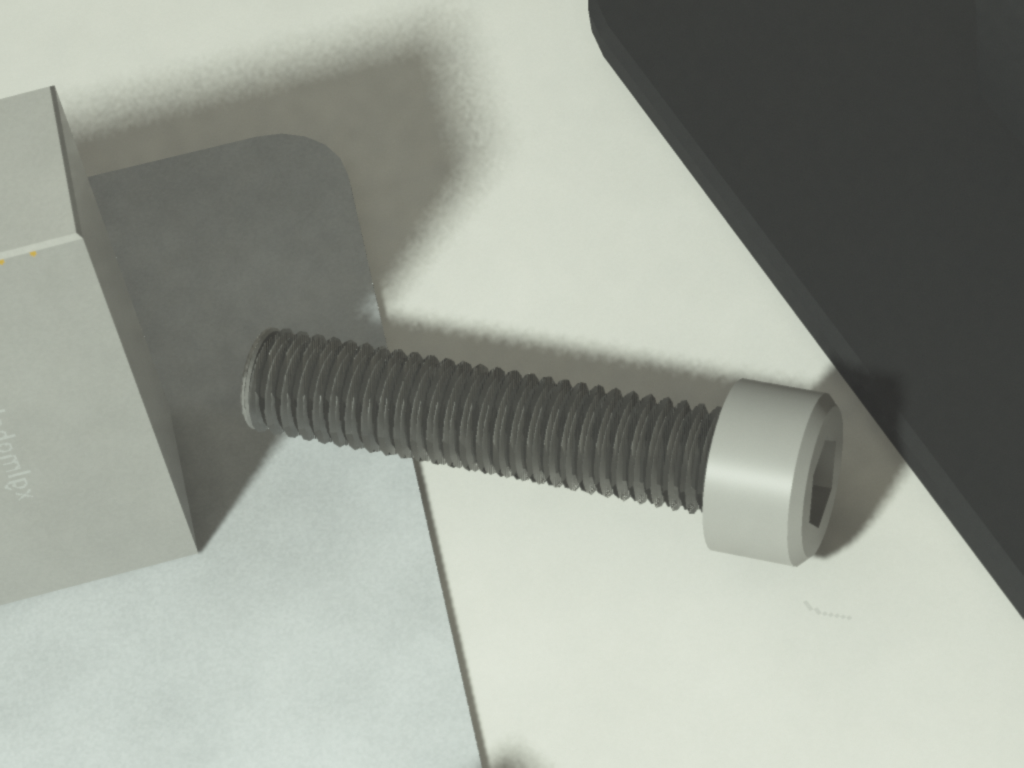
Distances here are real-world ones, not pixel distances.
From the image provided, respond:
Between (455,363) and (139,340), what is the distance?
0.07 metres

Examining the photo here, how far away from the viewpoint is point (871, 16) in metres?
0.63

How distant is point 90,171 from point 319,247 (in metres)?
0.06

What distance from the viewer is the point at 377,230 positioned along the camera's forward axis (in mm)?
625

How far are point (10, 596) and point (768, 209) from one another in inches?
6.31

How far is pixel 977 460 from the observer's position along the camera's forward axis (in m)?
0.56

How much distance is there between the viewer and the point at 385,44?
65.8 cm

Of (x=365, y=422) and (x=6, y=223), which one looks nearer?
(x=6, y=223)

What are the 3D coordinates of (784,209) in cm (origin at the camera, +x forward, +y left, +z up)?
(60.1, -5.2, 3.3)

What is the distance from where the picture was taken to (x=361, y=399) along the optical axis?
1.861 feet

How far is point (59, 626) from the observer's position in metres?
0.57

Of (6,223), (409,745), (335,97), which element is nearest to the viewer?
(6,223)

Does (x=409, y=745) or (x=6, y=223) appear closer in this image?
(x=6, y=223)

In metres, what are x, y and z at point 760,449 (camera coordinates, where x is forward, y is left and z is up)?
(0.539, -0.043, -0.011)

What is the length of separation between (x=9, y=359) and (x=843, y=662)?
15.3 cm

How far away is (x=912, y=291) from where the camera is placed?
1.916 feet

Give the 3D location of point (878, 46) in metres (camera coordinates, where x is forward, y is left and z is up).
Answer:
(0.624, -0.073, 0.067)

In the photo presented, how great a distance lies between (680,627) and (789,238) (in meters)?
0.08

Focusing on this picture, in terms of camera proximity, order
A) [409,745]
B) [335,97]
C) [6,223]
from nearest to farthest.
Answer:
[6,223] < [409,745] < [335,97]

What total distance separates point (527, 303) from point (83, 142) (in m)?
0.11

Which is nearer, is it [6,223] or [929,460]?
[6,223]

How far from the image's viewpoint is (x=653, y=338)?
59.8 centimetres

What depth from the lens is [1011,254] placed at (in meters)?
0.59
